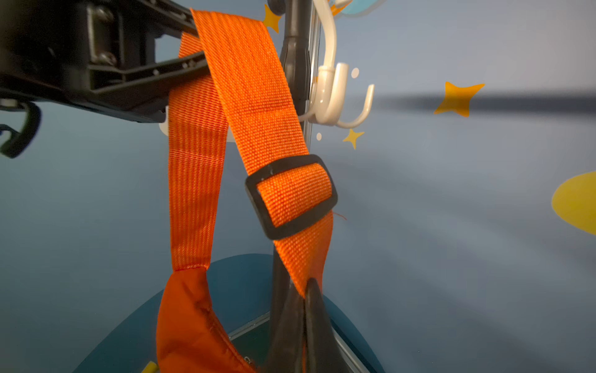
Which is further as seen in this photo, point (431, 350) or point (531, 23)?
point (431, 350)

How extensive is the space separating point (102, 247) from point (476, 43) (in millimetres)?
741

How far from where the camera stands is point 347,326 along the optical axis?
55.6cm

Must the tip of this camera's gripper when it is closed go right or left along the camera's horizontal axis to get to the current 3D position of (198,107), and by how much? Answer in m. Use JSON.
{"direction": "left", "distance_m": 0.067}

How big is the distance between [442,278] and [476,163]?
189 mm

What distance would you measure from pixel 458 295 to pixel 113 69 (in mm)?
493

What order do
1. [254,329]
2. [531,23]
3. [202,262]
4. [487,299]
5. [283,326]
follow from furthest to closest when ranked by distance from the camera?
[254,329], [487,299], [531,23], [202,262], [283,326]

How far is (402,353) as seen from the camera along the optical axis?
0.432 meters

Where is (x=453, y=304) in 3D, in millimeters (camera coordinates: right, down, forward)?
(263, 197, 352)

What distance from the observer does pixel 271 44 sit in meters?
0.117

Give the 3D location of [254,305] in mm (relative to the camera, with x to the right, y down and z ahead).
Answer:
(-140, 382, 676)

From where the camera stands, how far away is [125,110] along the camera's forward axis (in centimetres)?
12.9

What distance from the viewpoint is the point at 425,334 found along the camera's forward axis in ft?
1.289

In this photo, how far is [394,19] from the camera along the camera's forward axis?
39.1 centimetres

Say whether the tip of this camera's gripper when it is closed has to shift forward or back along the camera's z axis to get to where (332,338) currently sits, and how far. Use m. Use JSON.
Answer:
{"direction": "back", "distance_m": 0.031}

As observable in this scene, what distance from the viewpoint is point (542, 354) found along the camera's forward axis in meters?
0.273

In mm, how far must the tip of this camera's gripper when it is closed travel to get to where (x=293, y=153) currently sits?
64

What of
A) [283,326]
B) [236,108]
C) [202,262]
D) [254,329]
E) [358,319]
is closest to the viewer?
[283,326]

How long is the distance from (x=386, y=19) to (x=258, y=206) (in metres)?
0.473

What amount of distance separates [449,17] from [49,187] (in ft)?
2.340

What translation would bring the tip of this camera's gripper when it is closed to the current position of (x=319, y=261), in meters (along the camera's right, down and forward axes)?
(0.010, -0.014, 0.003)

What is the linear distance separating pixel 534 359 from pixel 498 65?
37.2 centimetres

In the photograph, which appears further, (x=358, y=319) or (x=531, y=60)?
(x=358, y=319)

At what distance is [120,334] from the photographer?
485 mm

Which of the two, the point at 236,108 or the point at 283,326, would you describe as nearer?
the point at 283,326

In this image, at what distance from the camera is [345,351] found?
0.515 meters

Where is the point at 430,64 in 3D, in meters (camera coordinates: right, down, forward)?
(0.223, -0.179, 0.350)
